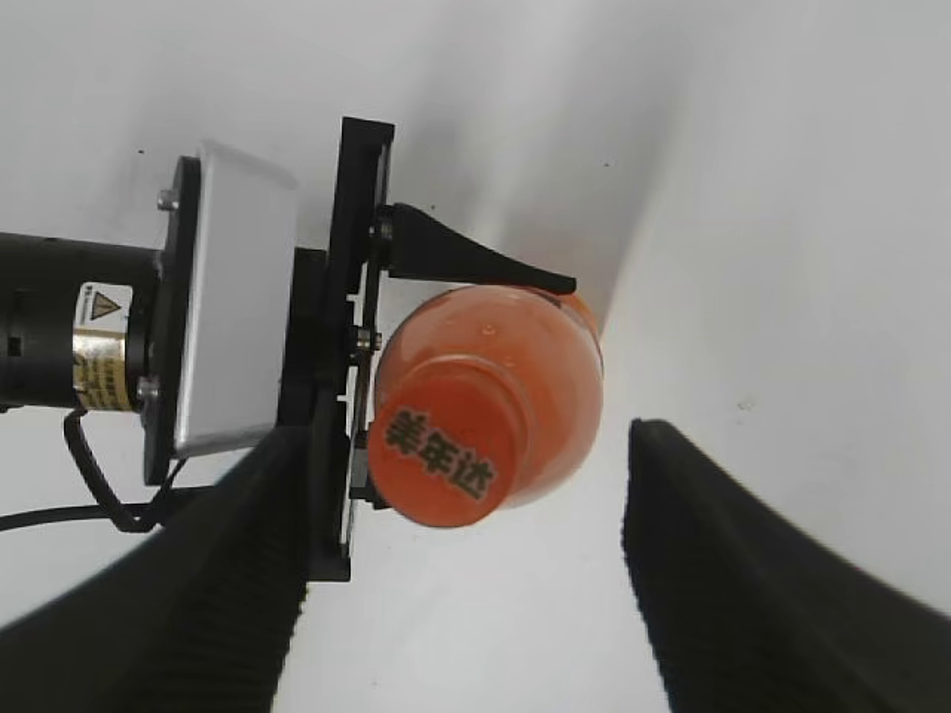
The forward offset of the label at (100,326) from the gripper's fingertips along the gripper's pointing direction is 116 millimetres.
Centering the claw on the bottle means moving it 3 millimetres to the right and 1 millimetre up.
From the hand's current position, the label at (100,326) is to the left.
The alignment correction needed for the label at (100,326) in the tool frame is 115 millimetres to the left and 22 millimetres down.
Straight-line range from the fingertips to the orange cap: 22 millimetres.
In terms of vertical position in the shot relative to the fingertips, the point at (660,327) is further up.
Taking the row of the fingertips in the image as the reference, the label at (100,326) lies above it.
